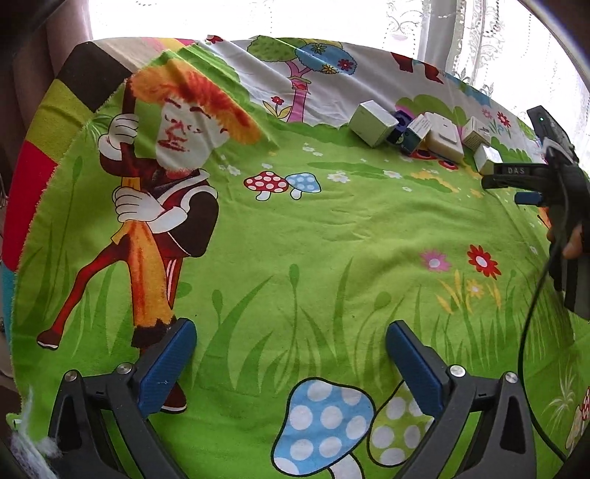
distance camera the spot at pixel (x=394, y=107)
[A] 5.7 inches
[B] 3.2 inches
[C] 10.5 inches
[D] 1.7 inches
C

If I drew a straight line from the spot at pixel (x=426, y=317) to the spot at pixel (x=160, y=258), how long would it be?
[A] 6.3 inches
[B] 10.4 inches
A

Report the depth value at the spot at pixel (x=377, y=273).
[A] 2.5 inches
[B] 5.2 inches
B

Can you see whether the spot at pixel (x=426, y=317) or the spot at pixel (x=295, y=153) is farther from the camera?
[A] the spot at pixel (x=295, y=153)
[B] the spot at pixel (x=426, y=317)
A

How far apart are the spot at pixel (x=394, y=107) and the spot at pixel (x=316, y=308) in real space, point to point?
[A] 26.5 inches
[B] 3.0 inches
[C] 6.1 inches
[D] 12.7 inches
D

Work out how far the spot at pixel (x=295, y=153) is from the spot at pixel (x=246, y=129).
[A] 1.3 inches
[B] 3.9 inches
[C] 2.3 inches
C

the depth at the spot at pixel (x=160, y=258)?
[A] 1.8 inches
[B] 7.3 inches
[C] 2.9 inches
[D] 4.6 inches
D

